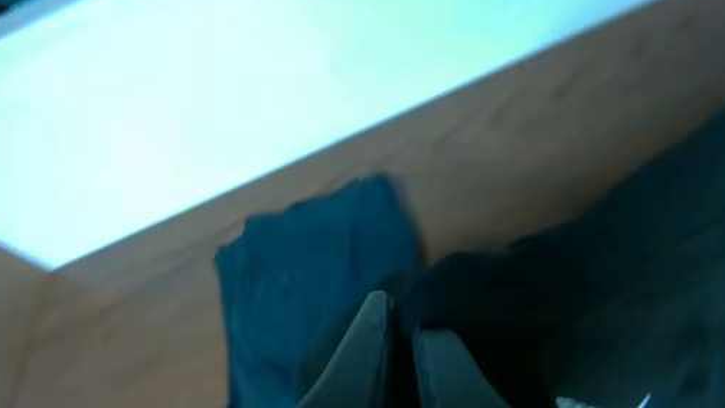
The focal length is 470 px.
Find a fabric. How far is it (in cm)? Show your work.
Location: (314, 254)
Opposite edges: (229, 357), (388, 182)
Apparent size = sqrt((388 - 229)**2 + (357 - 182)**2) = 236 px
Real size ~ 27.6 cm
Distance from the camera = focal length * real size / apparent size = 470 * 27.6 / 236 = 55.0 cm
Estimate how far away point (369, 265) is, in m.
0.531
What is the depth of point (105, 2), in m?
0.558
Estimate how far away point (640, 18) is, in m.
0.745
